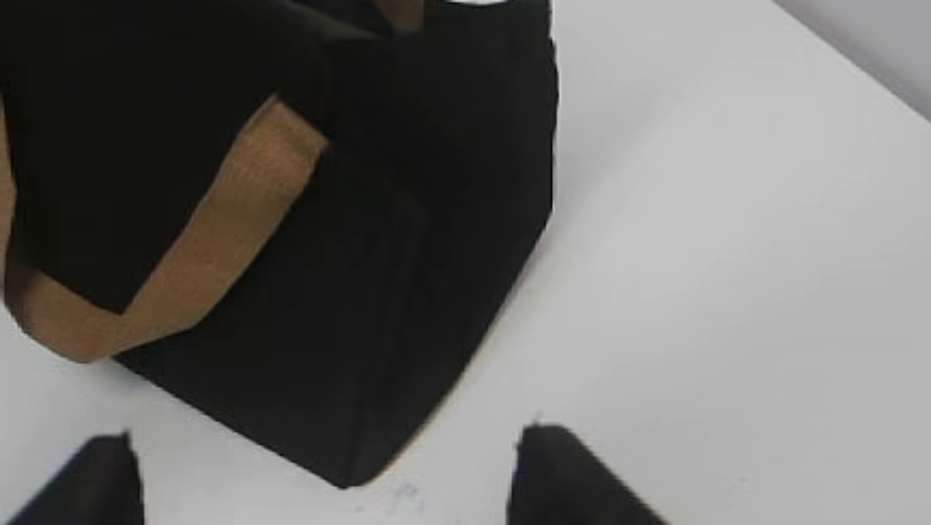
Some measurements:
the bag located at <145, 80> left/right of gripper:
Left
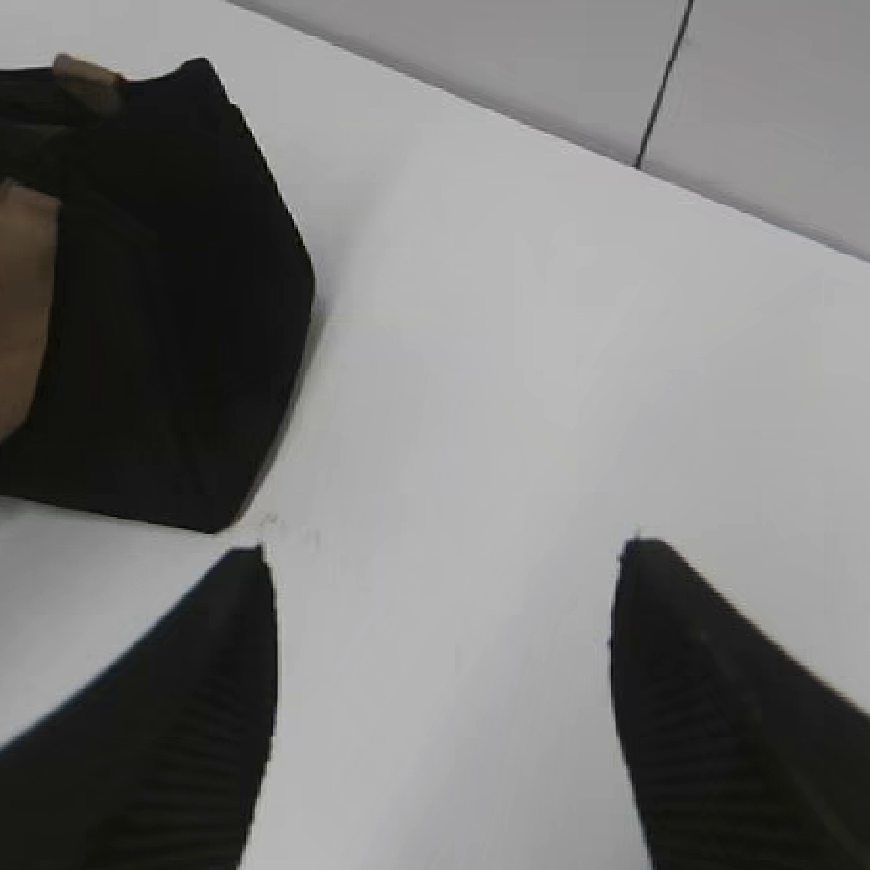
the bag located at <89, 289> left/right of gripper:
Left
